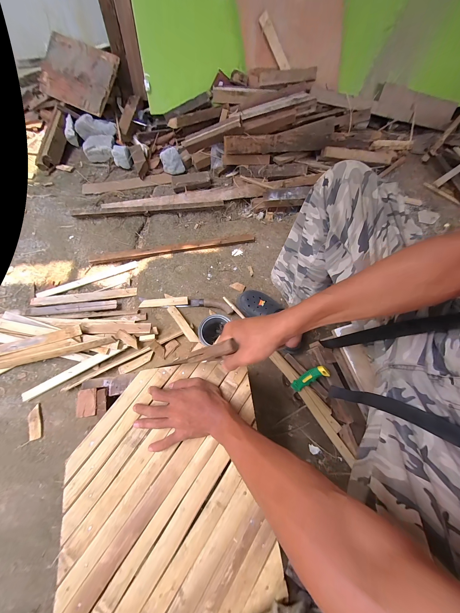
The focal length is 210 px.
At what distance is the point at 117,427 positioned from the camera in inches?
15.29

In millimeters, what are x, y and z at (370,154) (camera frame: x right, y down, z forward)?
(664, -719, 976)

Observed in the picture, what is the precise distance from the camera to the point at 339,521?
0.582 feet

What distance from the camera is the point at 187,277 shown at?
0.821 meters

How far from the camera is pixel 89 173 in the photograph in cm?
98.3

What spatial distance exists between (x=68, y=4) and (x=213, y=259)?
118.8 centimetres

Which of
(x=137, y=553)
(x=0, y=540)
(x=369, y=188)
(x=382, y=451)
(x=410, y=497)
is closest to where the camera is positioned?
(x=410, y=497)

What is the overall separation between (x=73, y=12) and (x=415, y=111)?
1721 millimetres

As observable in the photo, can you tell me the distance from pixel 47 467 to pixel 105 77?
59.04 inches

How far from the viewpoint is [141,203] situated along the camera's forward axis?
2.974 feet

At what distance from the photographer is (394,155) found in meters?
1.072

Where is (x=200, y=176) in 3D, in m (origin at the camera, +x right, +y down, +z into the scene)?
(-0.135, -0.594, 0.940)

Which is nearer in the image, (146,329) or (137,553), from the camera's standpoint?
(137,553)

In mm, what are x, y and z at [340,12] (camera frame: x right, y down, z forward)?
(332, -889, 623)

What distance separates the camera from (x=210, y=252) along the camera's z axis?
855 millimetres

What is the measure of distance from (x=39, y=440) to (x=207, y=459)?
0.627 m

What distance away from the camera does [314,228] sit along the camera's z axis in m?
0.487

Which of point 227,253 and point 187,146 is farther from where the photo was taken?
point 187,146

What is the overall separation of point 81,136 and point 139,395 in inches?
50.28

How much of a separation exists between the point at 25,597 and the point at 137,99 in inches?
71.04

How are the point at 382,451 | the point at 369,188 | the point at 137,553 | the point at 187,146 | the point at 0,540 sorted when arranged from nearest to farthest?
the point at 382,451 < the point at 137,553 < the point at 369,188 < the point at 0,540 < the point at 187,146

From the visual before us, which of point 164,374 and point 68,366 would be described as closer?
point 164,374

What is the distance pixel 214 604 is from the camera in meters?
0.308
